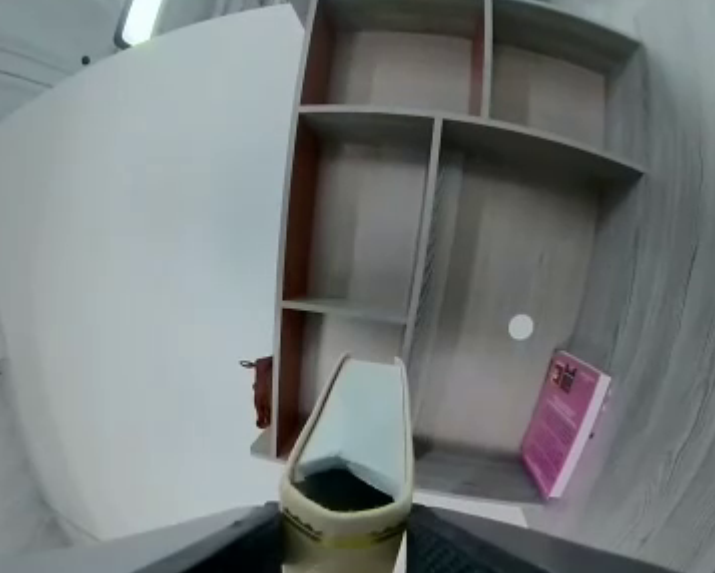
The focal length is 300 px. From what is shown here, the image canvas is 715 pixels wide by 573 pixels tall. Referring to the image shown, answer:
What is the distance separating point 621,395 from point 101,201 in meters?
1.18

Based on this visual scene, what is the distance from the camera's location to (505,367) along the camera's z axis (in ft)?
1.82

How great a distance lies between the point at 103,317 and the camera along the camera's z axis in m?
0.70

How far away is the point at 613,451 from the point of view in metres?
0.33

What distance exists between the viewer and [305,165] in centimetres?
51.1

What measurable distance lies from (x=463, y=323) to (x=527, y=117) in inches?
15.82

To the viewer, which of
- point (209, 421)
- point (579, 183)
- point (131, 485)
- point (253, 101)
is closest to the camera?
point (579, 183)

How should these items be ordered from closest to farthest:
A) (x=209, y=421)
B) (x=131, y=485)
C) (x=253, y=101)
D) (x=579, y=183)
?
(x=579, y=183) < (x=253, y=101) < (x=209, y=421) < (x=131, y=485)

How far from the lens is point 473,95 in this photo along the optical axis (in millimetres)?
483

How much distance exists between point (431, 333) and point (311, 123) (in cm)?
42.8

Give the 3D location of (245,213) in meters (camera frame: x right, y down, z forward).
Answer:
(-0.228, -0.157, 0.613)

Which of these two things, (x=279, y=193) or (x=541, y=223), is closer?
(x=541, y=223)

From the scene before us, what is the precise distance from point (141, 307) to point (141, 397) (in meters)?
0.27

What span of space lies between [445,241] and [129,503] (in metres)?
1.37

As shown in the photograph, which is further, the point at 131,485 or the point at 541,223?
the point at 131,485

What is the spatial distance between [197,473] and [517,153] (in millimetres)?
1077

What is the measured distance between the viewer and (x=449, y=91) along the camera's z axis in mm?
522

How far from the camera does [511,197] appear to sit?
21.18 inches

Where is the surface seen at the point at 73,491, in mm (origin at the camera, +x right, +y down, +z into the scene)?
(-1330, 863, 845)

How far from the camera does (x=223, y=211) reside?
0.62 meters

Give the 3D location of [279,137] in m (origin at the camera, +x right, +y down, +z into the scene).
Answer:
(-0.151, -0.304, 0.592)

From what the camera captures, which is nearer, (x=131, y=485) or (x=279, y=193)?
(x=279, y=193)

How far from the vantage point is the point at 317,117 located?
1.543 ft
